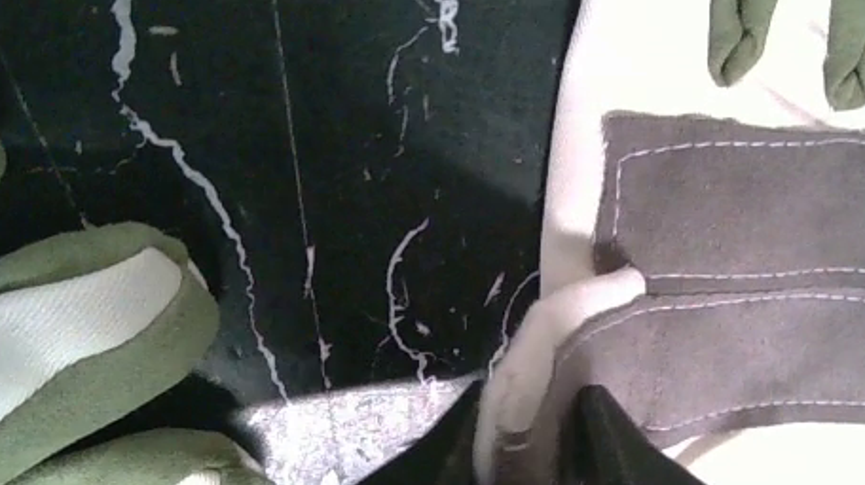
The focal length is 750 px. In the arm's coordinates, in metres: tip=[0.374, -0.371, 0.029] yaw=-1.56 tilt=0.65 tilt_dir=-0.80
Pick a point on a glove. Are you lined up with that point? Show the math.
Glove: pixel (82, 326)
Where the gripper would land, going straight down: (537, 399)
Gap right in the image ~ -0.073 m
Gap up in the image ~ 0.033 m
Image right, in the arm's axes = (cos(yaw), sin(yaw)) = (cos(-1.56), sin(-1.56)) = (0.011, -1.000)
Image up, in the arm's axes = (-sin(yaw), cos(yaw)) = (1.000, 0.011)
Move = gap right * image right + gap up * image up = -0.073 * (0.011, -1.000) + 0.033 * (1.000, 0.011) = (0.032, 0.073) m
Goal = tip + move = (0.374, -0.371) + (0.032, 0.073) = (0.406, -0.298) m
Distance to move = sqrt(0.032**2 + 0.073**2) = 0.080 m
Lined up (within 0.02 m)? 0.080 >= 0.02, so no
